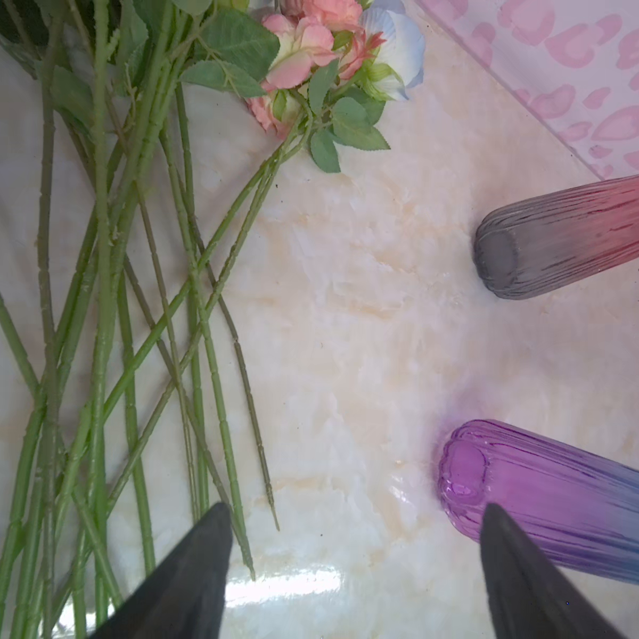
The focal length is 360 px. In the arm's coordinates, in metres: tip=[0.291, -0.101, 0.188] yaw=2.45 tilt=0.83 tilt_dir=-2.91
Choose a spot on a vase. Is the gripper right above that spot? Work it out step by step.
Vase: at (553, 238)
Where the gripper would land: (207, 441)
Offset right in the picture ~ 0.289 m
Offset up in the picture ~ 0.162 m
Picture right, in the arm's axes = (cos(yaw), sin(yaw)) = (cos(2.45), sin(2.45)) = (-0.770, 0.638)
Picture up, in the arm's axes = (-sin(yaw), cos(yaw)) = (-0.638, -0.770)
Move = offset right * picture right + offset up * picture up = 0.289 * (-0.770, 0.638) + 0.162 * (-0.638, -0.770) = (-0.326, 0.060) m
Goal = tip + move = (0.291, -0.101) + (-0.326, 0.060) = (-0.035, -0.041) m
Distance to move = sqrt((-0.326)**2 + 0.060**2) = 0.331 m
Lined up (within 0.02 m)? 0.331 >= 0.02, so no
